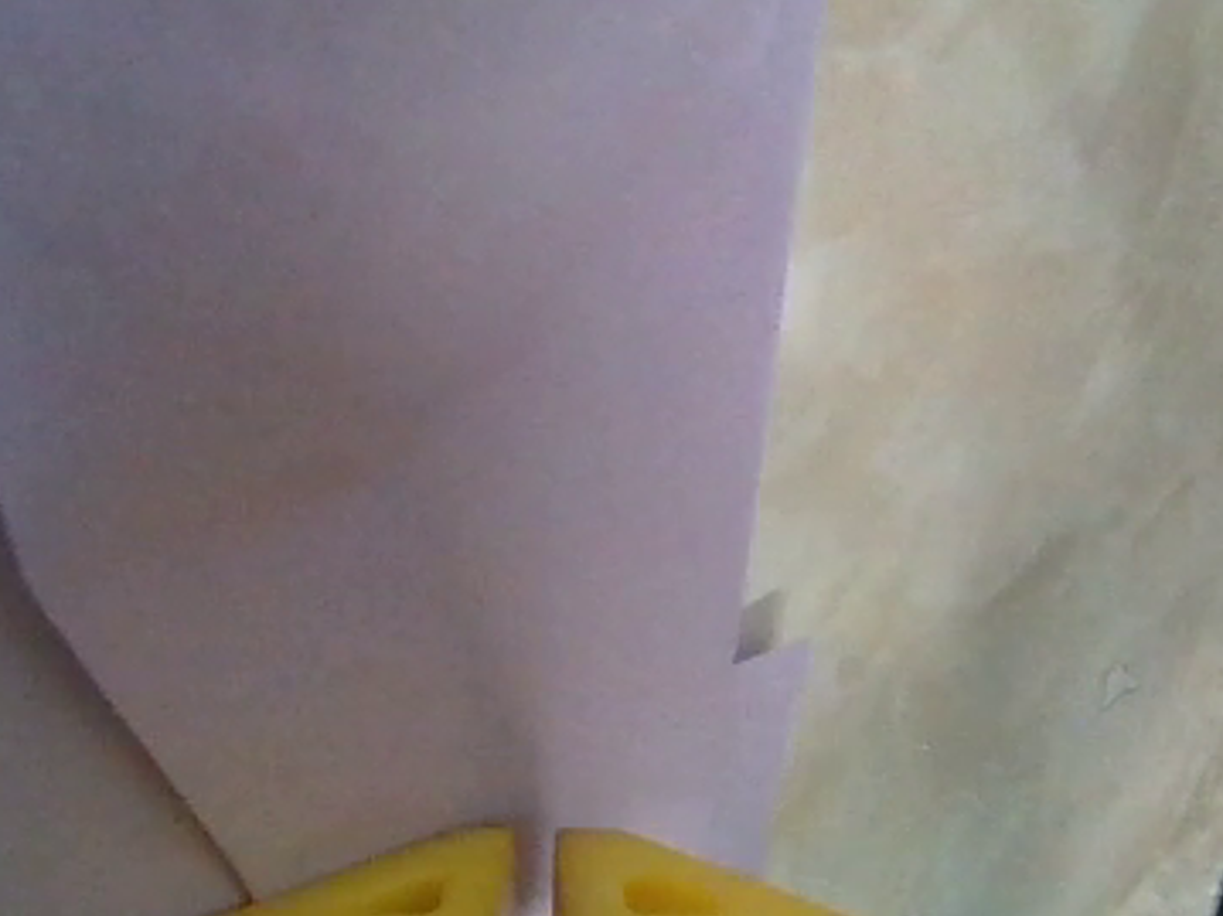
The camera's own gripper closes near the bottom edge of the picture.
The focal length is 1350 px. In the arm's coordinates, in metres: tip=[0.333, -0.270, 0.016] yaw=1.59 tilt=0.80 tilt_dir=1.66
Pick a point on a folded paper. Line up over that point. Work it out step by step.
Folded paper: at (369, 158)
Where the gripper would land: (503, 873)
Offset right in the picture ≈ -0.010 m
Offset up in the picture ≈ 0.053 m
Picture right, in the arm's axes = (cos(yaw), sin(yaw)) = (cos(1.59), sin(1.59)) = (-0.019, 1.000)
Picture up, in the arm's axes = (-sin(yaw), cos(yaw)) = (-1.000, -0.019)
Move = offset right × picture right + offset up × picture up = -0.010 × (-0.019, 1.000) + 0.053 × (-1.000, -0.019) = (-0.053, -0.011) m
Goal = tip + move = (0.333, -0.270) + (-0.053, -0.011) = (0.280, -0.281) m
Distance to move = √((-0.053)² + (-0.011)²) = 0.054 m
Already lined up (within 0.02 m)? 0.054 ≥ 0.02, so no
